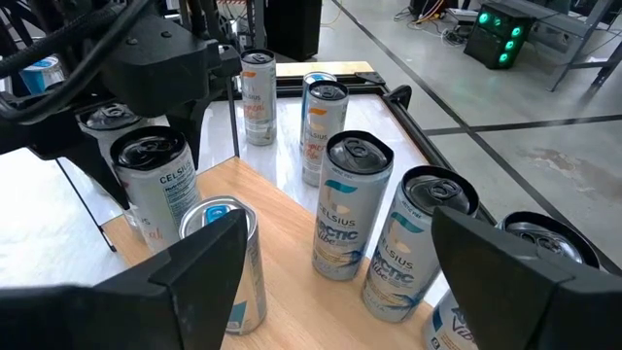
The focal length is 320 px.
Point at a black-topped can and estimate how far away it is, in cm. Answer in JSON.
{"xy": [150, 152], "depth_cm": 23.3}
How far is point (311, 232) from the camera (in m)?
0.38
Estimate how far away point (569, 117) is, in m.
2.48
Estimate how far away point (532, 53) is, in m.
3.18
